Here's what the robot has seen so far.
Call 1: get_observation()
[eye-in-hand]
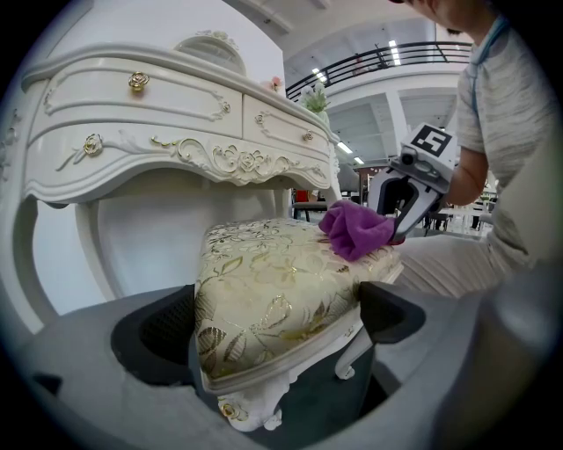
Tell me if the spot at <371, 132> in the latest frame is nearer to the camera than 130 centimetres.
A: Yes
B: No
B
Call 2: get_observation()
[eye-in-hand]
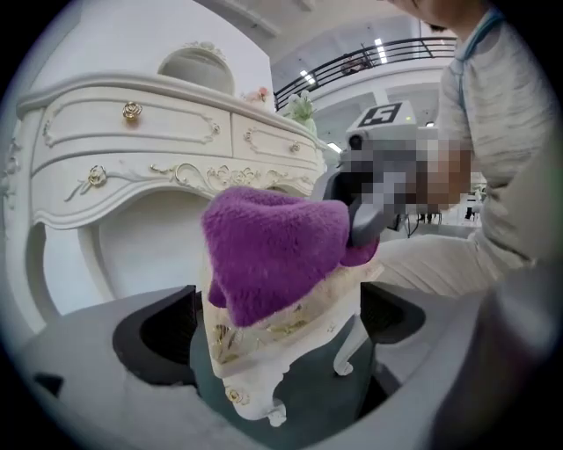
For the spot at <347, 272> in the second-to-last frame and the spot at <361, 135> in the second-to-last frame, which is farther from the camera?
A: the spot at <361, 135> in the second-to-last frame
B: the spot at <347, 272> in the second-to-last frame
A
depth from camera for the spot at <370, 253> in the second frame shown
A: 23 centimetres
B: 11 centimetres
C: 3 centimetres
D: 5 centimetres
B
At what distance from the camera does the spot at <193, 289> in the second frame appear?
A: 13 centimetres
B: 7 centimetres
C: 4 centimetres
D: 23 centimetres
B
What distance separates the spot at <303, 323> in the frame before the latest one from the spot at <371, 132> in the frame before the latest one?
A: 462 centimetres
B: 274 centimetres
A
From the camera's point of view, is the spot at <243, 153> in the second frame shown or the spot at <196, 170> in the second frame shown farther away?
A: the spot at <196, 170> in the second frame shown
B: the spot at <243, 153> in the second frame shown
B
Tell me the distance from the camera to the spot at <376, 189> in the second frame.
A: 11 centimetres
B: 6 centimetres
A
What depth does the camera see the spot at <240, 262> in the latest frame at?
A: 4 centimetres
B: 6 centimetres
B
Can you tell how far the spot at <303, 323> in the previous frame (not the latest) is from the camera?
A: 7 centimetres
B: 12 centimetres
A
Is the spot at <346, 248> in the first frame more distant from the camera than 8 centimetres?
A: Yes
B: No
A
